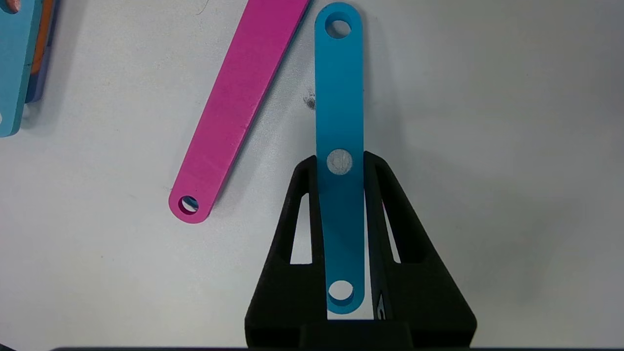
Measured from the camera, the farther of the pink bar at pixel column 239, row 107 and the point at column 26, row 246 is the point at column 26, row 246.
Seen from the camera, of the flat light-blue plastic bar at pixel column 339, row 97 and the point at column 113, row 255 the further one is the point at column 113, row 255.
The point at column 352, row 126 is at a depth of 124 millimeters.
